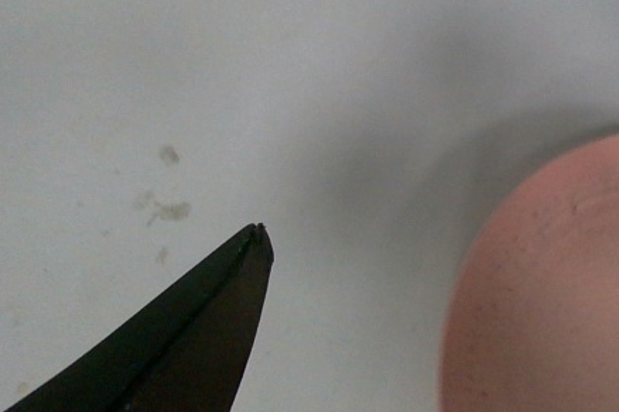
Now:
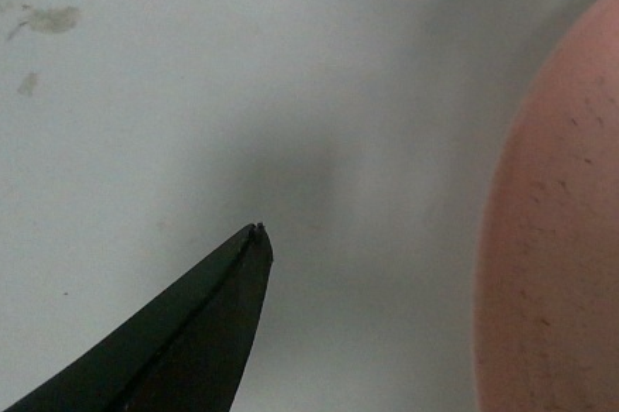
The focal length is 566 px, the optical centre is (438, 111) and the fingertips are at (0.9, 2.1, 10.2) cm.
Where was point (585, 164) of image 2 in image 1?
[508, 291]
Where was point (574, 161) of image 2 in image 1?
[501, 290]
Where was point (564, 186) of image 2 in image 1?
[495, 307]
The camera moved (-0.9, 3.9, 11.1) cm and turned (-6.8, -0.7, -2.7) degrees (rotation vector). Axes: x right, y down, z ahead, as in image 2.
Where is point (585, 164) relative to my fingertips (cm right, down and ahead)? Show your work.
In image 1: (508, 291)
Lens distortion: small
With the camera's turn undone = (508, 291) rotated by (6.8, 0.7, 2.7) degrees = (506, 223)
Shift in x = 506 − 585 = -79 px
Pixels from centre = 506 − 438 = 68 px
Depth = (focal length × move right − pixels from centre × move ahead) / shift = (566 × (-0.9) − 68 × 11.1) / (-79) = (-509.4 − 754.8) / (-79) = -1264.2 / (-79) = 16.0 cm
Right of the camera = (x − centre x) × depth / focal length = (585 − 438) × 16.0 / 566 = 4.2 cm
Down from the camera = (y − centre y) × depth / focal length = (164 − 111) × 16.0 / 566 = 1.5 cm
Offset = (right, down, depth) − fingertips = (4.2, 1.5, 16.0) − (0.9, 2.1, 10.2) = (3.3, -0.6, 5.8) cm
If I closed now, would that point be between the fingertips? no
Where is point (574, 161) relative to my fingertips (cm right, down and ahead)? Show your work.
In image 1: (501, 290)
Lens distortion: small
With the camera's turn undone = (501, 290) rotated by (6.8, 0.7, 2.7) degrees = (499, 221)
Shift in x = 499 − 574 = -75 px
Pixels from centre = 499 − 438 = 61 px
Depth = (focal length × move right − pixels from centre × move ahead) / shift = (566 × (-0.9) − 61 × 11.1) / (-75) = (-509.4 − 677.1) / (-75) = -1186.5 / (-75) = 15.8 cm
Right of the camera = (x − centre x) × depth / focal length = (574 − 438) × 15.8 / 566 = 3.8 cm
Down from the camera = (y − centre y) × depth / focal length = (161 − 111) × 15.8 / 566 = 1.4 cm
Offset = (right, down, depth) − fingertips = (3.8, 1.4, 15.8) − (0.9, 2.1, 10.2) = (2.9, -0.7, 5.6) cm
If I closed now, would that point be between the fingertips? no
